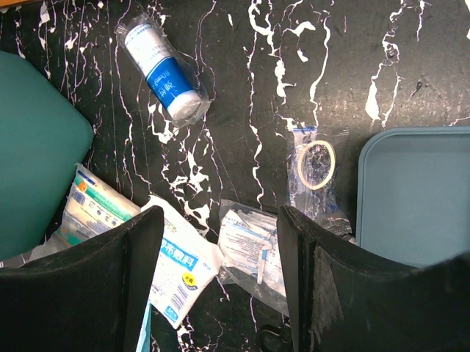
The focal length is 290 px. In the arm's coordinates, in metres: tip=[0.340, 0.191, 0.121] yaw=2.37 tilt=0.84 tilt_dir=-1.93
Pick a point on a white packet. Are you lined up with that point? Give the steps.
White packet: at (95, 209)
Spot straight below the gripper: (274, 184)
Gap right in the picture ≈ -0.178 m
Gap up in the picture ≈ -0.034 m
Picture right, in the arm's axes = (cos(yaw), sin(yaw)) = (cos(2.37), sin(2.37)) = (-0.717, 0.697)
Picture up, in the arm's axes = (-sin(yaw), cos(yaw)) = (-0.697, -0.717)
Move = gap right * picture right + gap up * picture up = -0.178 * (-0.717, 0.697) + (-0.034) * (-0.697, -0.717) = (0.151, -0.100) m
New position = tip + move = (0.340, 0.191) + (0.151, -0.100) = (0.491, 0.091) m
Distance to move = sqrt(0.151^2 + (-0.100)^2) = 0.181 m
Lined up (within 0.02 m)? 0.181 >= 0.02, so no
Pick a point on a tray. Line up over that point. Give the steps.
Tray: at (413, 190)
Spot straight below the gripper: (274, 184)
Gap right in the picture ≈ 0.103 m
Gap up in the picture ≈ 0.001 m
Picture right, in the arm's axes = (cos(yaw), sin(yaw)) = (cos(2.37), sin(2.37)) = (-0.717, 0.697)
Picture up, in the arm's axes = (-sin(yaw), cos(yaw)) = (-0.697, -0.717)
Move = gap right * picture right + gap up * picture up = 0.103 * (-0.717, 0.697) + 0.001 * (-0.697, -0.717) = (-0.075, 0.071) m
New position = tip + move = (0.340, 0.191) + (-0.075, 0.071) = (0.265, 0.262) m
Distance to move = sqrt((-0.075)^2 + 0.071^2) = 0.103 m
Lined up already (within 0.02 m)? 0.103 >= 0.02, so no
